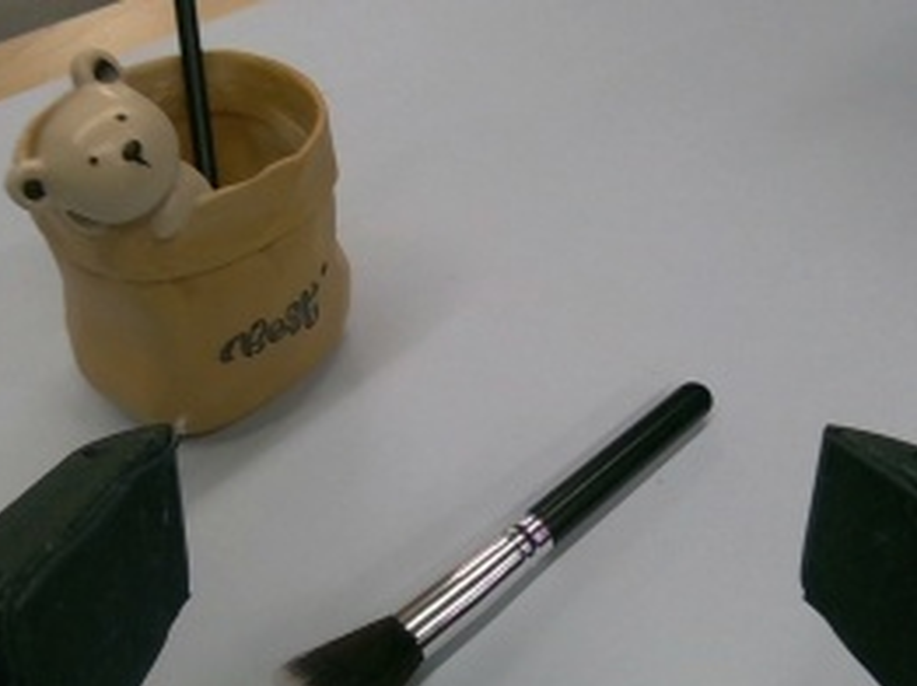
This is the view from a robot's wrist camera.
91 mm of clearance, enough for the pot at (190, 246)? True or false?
True.
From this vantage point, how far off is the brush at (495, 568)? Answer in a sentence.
I'd say 192 mm.
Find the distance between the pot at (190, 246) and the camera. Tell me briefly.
Around 175 mm.
